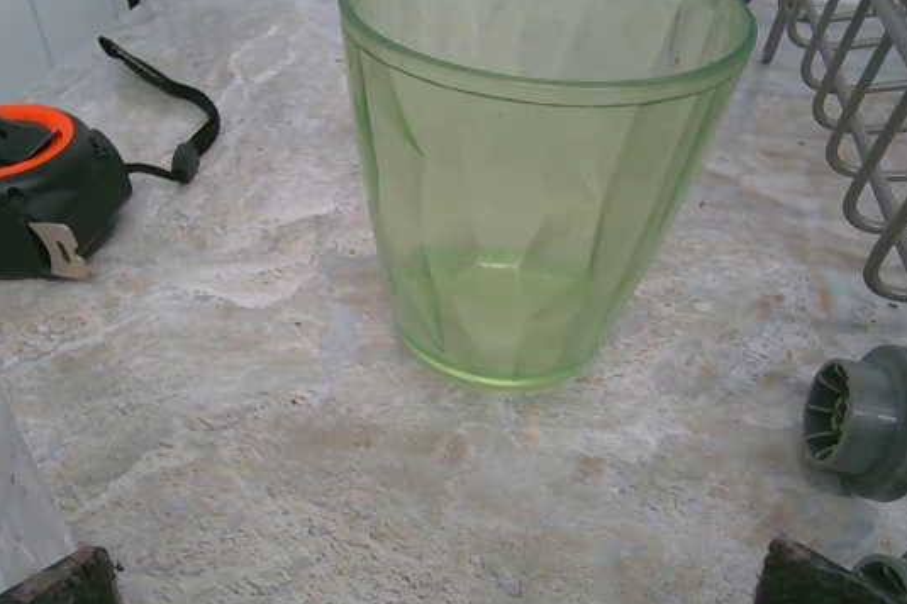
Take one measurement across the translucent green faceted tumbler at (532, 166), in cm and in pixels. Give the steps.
Physical span ~ 7.0 cm
Edges: (361, 166), (697, 166)
Apparent span = 697 - 361 = 336 px
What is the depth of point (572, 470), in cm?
16.4
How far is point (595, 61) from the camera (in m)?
0.173
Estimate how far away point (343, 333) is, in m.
0.194
